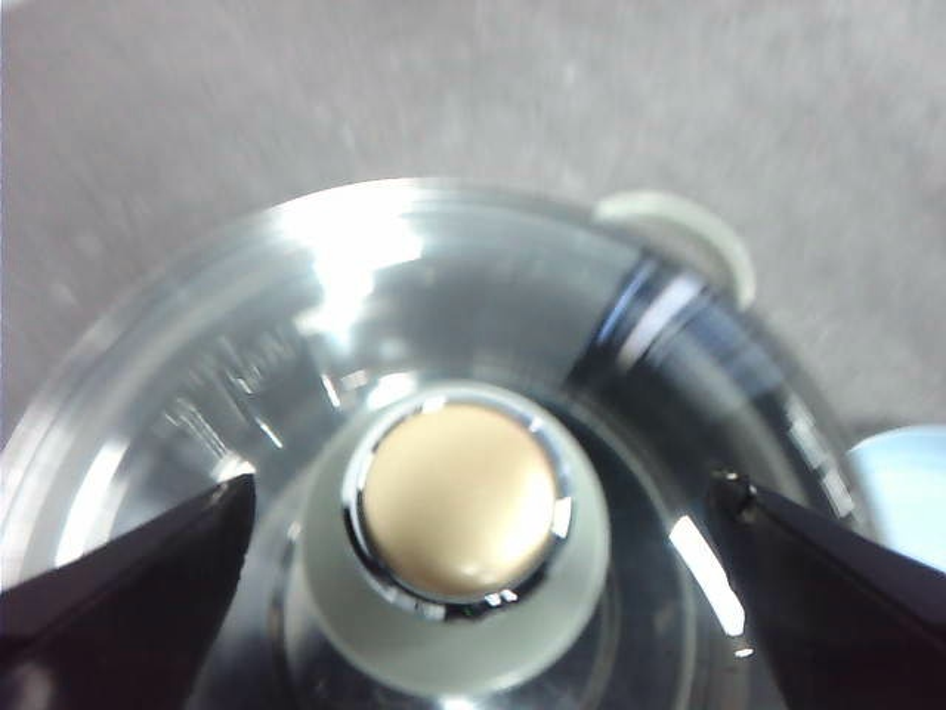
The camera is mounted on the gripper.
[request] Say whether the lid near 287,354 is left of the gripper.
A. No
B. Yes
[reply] B
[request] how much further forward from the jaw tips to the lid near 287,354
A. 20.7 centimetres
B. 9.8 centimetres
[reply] B
